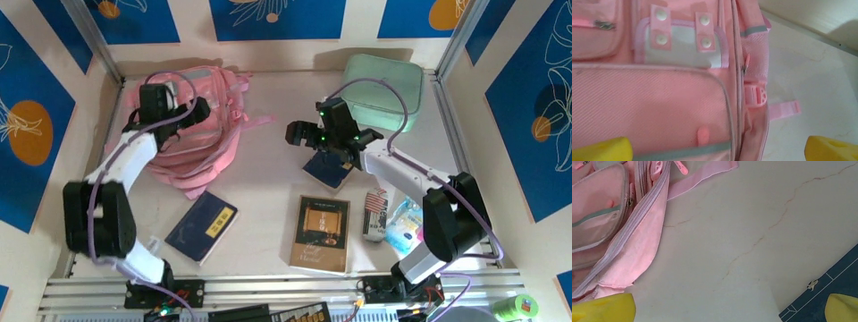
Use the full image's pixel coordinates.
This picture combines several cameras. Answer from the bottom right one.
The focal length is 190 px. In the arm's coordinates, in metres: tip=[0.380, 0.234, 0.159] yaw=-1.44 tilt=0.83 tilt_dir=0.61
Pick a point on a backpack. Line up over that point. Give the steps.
Backpack: pixel (616, 215)
Where the gripper would land: (786, 293)
Offset right in the picture ≈ -0.246 m
Offset up in the picture ≈ 0.114 m
Picture right, in the arm's axes = (cos(yaw), sin(yaw)) = (cos(-1.44), sin(-1.44)) = (0.130, -0.991)
Picture up, in the arm's axes = (-sin(yaw), cos(yaw)) = (0.991, 0.130)
Move = offset right × picture right + offset up × picture up = -0.246 × (0.130, -0.991) + 0.114 × (0.991, 0.130) = (0.081, 0.259) m
Target = tip + move = (0.380, 0.234) + (0.081, 0.259) = (0.461, 0.493) m
Length of the move = √(0.081² + 0.259²) = 0.271 m
Lined up already (within 0.02 m)? 0.271 ≥ 0.02, so no
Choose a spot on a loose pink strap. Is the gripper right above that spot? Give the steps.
Loose pink strap: pixel (701, 173)
Where the gripper would land: (786, 293)
Offset right in the picture ≈ -0.118 m
Offset up in the picture ≈ 0.181 m
Picture right, in the arm's axes = (cos(yaw), sin(yaw)) = (cos(-1.44), sin(-1.44)) = (0.130, -0.991)
Picture up, in the arm's axes = (-sin(yaw), cos(yaw)) = (0.991, 0.130)
Move = offset right × picture right + offset up × picture up = -0.118 × (0.130, -0.991) + 0.181 × (0.991, 0.130) = (0.164, 0.140) m
Target = tip + move = (0.380, 0.234) + (0.164, 0.140) = (0.544, 0.374) m
Length of the move = √(0.164² + 0.140²) = 0.216 m
Lined up (within 0.02 m)? 0.216 ≥ 0.02, so no
